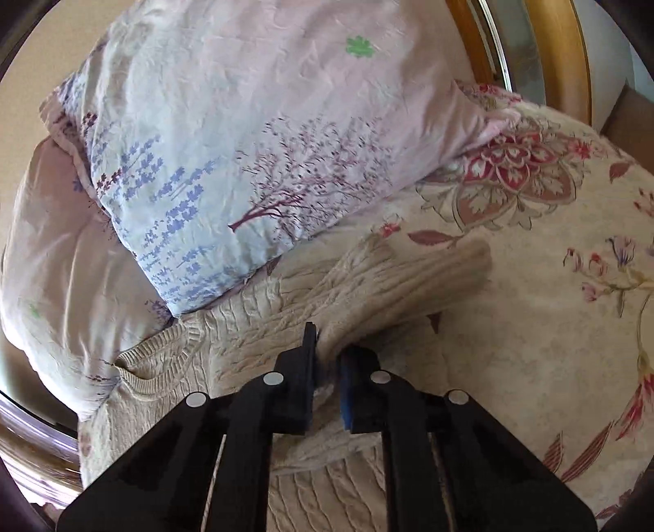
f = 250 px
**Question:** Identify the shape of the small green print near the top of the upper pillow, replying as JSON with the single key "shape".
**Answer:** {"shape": "clover"}

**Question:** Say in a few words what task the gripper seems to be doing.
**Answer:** folding or picking up a sweater

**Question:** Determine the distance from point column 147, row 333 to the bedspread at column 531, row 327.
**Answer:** About 39.8 centimeters.

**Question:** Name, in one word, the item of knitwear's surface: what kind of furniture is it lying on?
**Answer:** bed

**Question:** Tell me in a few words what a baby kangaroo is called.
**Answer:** a joey

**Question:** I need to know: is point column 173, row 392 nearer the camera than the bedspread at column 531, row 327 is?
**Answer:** No.

